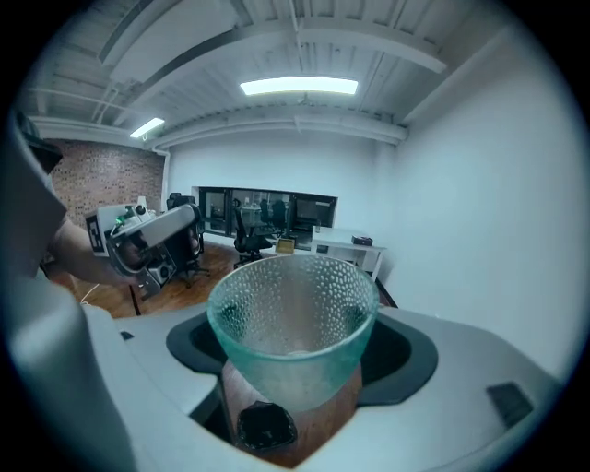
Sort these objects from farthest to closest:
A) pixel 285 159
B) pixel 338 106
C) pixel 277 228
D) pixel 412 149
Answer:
pixel 277 228 → pixel 285 159 → pixel 338 106 → pixel 412 149

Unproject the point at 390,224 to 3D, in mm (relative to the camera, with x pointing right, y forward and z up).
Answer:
(1561, 2007, 131)

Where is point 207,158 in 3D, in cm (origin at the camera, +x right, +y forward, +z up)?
(-213.2, 287.6, 183.6)

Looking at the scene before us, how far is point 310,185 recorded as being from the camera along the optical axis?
271.6 cm

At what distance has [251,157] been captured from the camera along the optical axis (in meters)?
2.745

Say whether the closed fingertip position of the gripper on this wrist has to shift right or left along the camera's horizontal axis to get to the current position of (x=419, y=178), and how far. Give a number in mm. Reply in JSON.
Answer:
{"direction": "right", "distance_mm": 1535}

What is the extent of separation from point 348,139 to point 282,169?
1.446 m

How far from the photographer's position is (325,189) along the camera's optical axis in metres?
2.675

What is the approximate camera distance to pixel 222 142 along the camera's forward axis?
273.2 centimetres

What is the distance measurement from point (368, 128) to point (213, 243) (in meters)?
4.147

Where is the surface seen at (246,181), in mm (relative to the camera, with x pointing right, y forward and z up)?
(-1059, 2898, 1139)

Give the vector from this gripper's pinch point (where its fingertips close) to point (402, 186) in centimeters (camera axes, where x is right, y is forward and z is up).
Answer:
(159.4, 159.0, 72.8)

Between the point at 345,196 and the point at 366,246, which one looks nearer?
the point at 366,246

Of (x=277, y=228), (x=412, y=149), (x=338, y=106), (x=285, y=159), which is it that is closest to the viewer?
(x=412, y=149)

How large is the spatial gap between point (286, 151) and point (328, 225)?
1806 millimetres

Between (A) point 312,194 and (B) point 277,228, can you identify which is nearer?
(A) point 312,194

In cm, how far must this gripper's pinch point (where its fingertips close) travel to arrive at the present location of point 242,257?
288.4

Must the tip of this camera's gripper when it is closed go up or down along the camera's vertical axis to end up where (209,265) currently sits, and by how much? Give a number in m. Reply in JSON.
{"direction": "down", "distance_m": 0.569}

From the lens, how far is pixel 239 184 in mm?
2945

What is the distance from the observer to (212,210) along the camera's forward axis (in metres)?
3.463

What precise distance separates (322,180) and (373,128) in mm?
1309

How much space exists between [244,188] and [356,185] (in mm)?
2366

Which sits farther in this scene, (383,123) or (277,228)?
(277,228)

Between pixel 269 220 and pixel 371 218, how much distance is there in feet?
7.295

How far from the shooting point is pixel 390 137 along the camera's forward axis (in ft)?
5.506

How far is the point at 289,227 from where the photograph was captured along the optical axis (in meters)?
3.227

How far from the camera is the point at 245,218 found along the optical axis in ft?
10.915
